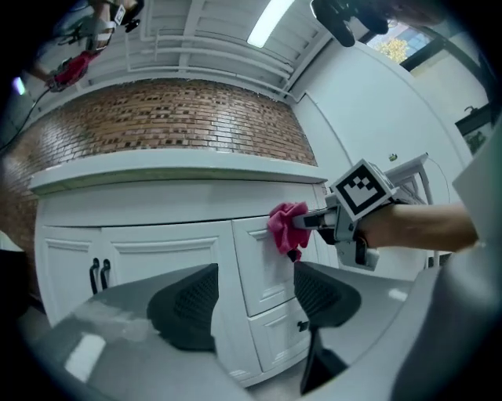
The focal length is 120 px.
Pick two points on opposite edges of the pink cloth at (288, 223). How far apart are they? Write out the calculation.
Physical size ≈ 10.7 cm
Endpoints: (288, 203), (289, 250)
Apparent size = √((289 - 288)² + (250 - 203)²) = 47 px
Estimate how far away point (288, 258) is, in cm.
27.8
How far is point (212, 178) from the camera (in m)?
0.259
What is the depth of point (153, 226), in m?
0.188
